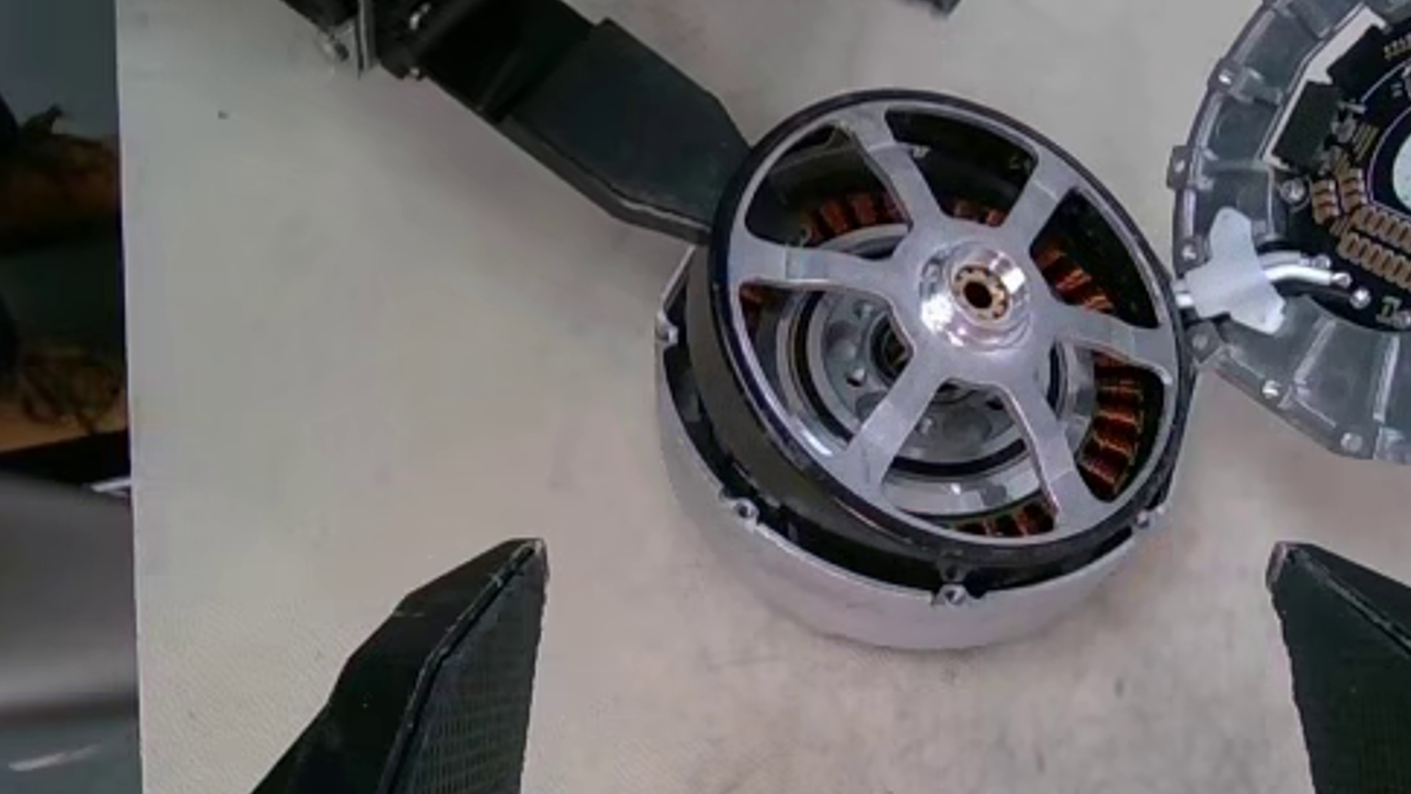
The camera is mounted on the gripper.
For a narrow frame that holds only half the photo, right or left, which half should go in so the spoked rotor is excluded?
left
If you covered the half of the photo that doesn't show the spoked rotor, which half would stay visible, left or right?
right
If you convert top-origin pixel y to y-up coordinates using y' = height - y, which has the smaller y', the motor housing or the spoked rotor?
the motor housing
